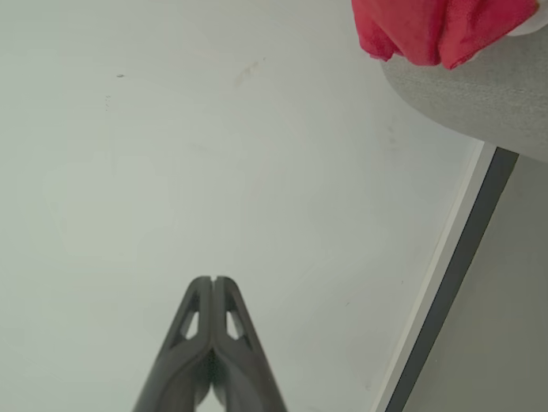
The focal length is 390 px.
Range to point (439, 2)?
20.8 cm
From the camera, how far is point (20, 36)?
47.2 cm
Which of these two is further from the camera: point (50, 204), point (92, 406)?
point (92, 406)
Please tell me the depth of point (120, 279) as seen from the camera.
60.5 cm
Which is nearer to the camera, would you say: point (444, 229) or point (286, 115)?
point (286, 115)
